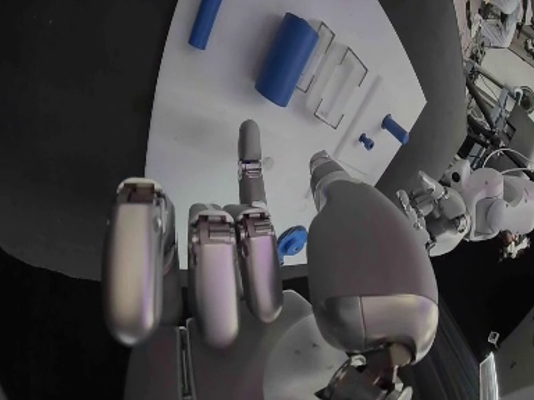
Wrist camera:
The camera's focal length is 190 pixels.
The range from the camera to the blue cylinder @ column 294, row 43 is 5.0 inches.
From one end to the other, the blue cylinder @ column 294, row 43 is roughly 2.3 inches.
